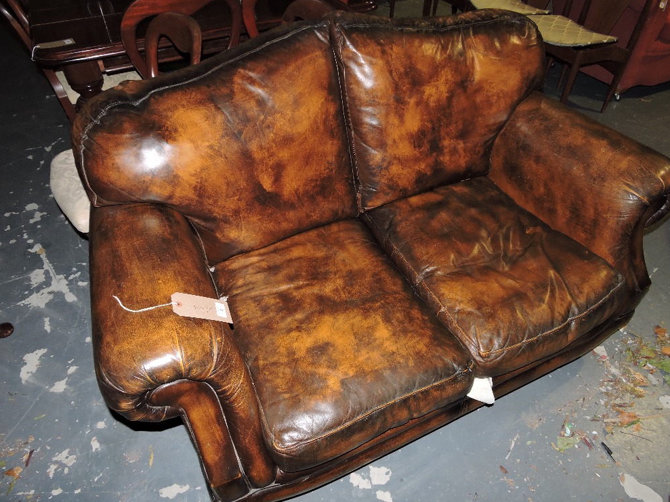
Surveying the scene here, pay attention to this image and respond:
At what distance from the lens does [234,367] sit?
1.01m

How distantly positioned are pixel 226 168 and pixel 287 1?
1.27m

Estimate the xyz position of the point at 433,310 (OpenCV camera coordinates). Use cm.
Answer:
(29, 17, 133)

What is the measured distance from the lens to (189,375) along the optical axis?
943mm

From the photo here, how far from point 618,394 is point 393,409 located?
3.13 ft

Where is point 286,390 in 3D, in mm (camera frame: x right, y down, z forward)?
(-115, 333, 1099)

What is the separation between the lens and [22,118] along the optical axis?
2.86 m

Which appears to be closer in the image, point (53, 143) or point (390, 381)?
point (390, 381)

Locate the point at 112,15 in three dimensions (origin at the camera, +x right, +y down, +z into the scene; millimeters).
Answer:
(-961, -1018, 1994)

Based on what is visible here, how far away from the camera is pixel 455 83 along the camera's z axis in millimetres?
1499

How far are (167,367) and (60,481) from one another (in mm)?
812

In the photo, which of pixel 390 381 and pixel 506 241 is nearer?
pixel 390 381

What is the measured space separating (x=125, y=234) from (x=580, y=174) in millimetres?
1353

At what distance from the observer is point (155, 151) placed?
119 cm

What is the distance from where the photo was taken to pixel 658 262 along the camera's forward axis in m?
2.01

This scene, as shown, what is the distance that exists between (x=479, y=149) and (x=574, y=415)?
3.14 ft

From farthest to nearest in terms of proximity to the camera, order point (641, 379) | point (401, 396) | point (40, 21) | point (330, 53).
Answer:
point (40, 21) > point (641, 379) > point (330, 53) > point (401, 396)

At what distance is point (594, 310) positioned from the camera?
134cm

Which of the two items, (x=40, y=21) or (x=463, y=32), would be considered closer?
(x=463, y=32)

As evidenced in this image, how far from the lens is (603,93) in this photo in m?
3.11

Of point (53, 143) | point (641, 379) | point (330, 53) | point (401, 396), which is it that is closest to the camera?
point (401, 396)

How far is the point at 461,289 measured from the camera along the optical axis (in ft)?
4.36

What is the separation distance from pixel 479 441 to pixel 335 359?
2.19 ft
